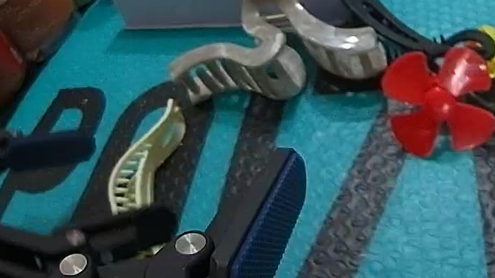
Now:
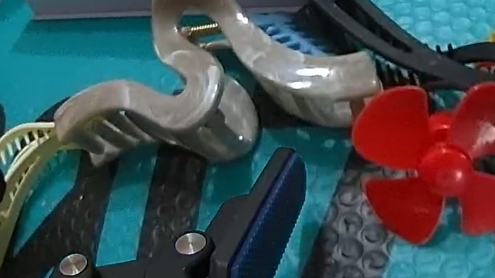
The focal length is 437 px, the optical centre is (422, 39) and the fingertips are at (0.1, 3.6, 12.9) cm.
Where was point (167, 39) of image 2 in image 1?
[251, 19]
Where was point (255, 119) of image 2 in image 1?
[304, 74]
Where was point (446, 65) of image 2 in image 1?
[439, 49]
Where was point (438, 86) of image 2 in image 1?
[433, 57]
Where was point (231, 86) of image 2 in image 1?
[290, 52]
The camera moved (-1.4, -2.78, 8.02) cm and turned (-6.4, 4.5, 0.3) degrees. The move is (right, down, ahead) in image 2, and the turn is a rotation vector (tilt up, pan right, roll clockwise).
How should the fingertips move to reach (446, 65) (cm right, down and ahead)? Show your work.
Same point in image 1: (439, 49)
Lens distortion: small
With the camera's turn undone = (439, 49) rotated by (6.4, -4.5, -0.3) degrees = (405, 0)
Parallax in y = 0 - 65 = -65 px
Pixels from centre = 0 - 39 = -39 px
Depth = (focal length · move down - pixels from centre · move ahead) / parallax = (437 · (-2.78) - (-39) · 8.02) / (-65) = (-1214.86 - (-312.78)) / (-65) = -902.08 / (-65) = 13.9 cm
Right of the camera = (x - centre x) · depth / focal length = (446 - 422) · 13.9 / 437 = 0.8 cm
Down from the camera = (y - centre y) · depth / focal length = (65 - 39) · 13.9 / 437 = 0.8 cm
From the fingertips = (right, down, depth) - fingertips = (0.8, 0.8, 13.9) - (0.1, 3.6, 12.9) = (0.7, -2.8, 1.0) cm
Between the fingers? no
